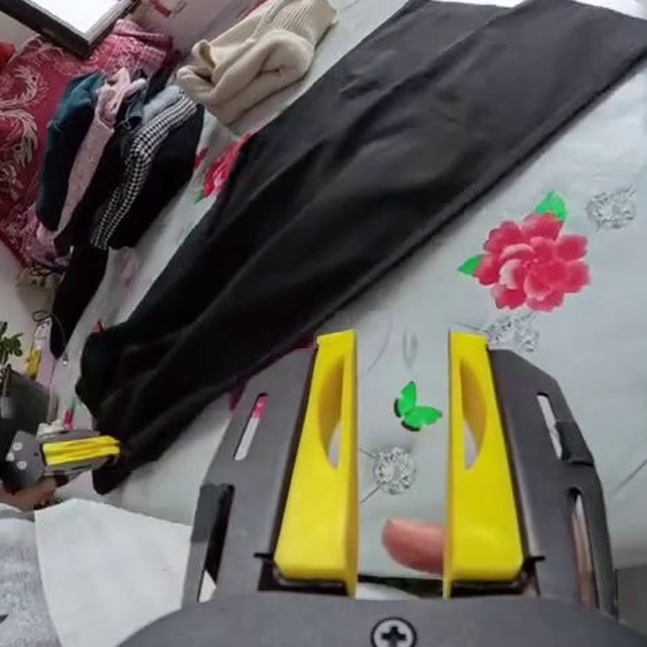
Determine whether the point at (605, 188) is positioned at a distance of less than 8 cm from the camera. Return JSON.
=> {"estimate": false}
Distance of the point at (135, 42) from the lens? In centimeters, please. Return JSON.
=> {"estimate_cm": 126.9}
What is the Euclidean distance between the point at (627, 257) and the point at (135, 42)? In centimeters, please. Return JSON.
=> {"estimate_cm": 188.7}
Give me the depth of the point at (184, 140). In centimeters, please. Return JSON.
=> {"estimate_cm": 70.7}
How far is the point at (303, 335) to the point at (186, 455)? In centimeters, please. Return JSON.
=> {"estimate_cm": 20.3}
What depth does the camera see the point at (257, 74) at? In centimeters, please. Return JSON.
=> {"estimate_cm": 55.5}
